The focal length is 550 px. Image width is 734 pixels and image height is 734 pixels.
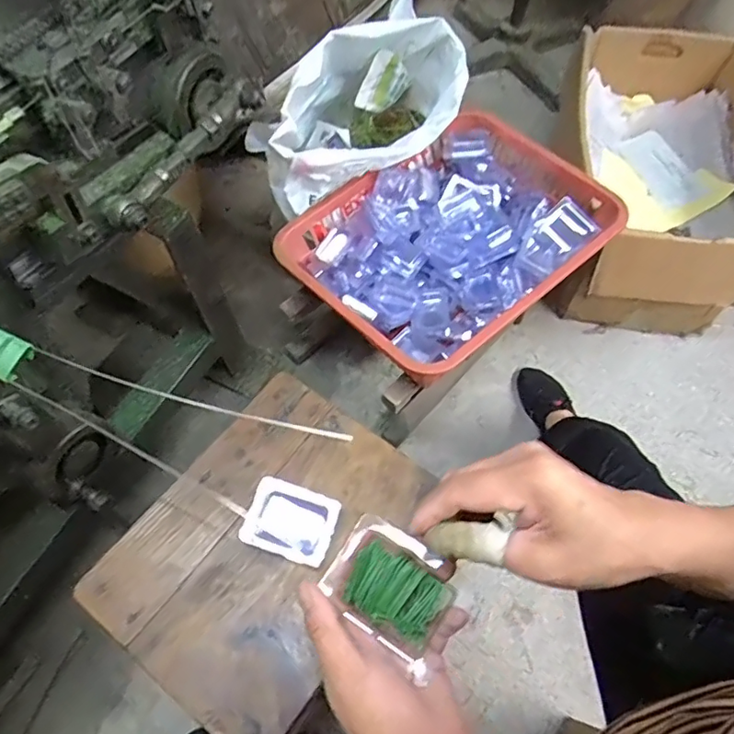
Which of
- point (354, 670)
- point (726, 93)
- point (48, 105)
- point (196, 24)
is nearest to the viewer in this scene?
point (354, 670)

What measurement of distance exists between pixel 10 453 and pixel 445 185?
839mm

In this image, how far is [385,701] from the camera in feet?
0.949

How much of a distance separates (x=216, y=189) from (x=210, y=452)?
3.344 ft

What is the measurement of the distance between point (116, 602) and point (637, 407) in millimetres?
1054

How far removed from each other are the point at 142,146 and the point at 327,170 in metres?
0.282

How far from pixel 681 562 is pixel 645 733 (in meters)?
0.202

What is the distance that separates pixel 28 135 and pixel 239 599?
0.518 m

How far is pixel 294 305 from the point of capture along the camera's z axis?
1.038 metres

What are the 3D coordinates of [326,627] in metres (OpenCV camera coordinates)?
(-0.023, 0.146, 0.310)

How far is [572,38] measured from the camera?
138.0cm

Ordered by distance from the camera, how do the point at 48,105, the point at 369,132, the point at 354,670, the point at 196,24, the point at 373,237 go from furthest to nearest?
the point at 369,132 > the point at 373,237 > the point at 196,24 > the point at 48,105 > the point at 354,670

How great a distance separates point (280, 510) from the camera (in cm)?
56.3

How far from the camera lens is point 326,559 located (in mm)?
550

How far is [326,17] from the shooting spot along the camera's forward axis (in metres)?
1.696

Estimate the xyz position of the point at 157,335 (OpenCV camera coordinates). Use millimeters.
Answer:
(-480, -73, 1272)

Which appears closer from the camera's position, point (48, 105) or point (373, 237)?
point (48, 105)

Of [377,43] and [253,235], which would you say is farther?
[253,235]

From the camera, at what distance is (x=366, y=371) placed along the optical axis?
3.947ft

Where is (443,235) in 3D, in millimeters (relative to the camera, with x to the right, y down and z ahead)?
(134, -230, 970)

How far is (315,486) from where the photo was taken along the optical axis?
0.609 meters

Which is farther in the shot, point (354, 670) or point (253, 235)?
point (253, 235)

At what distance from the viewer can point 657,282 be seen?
1086mm
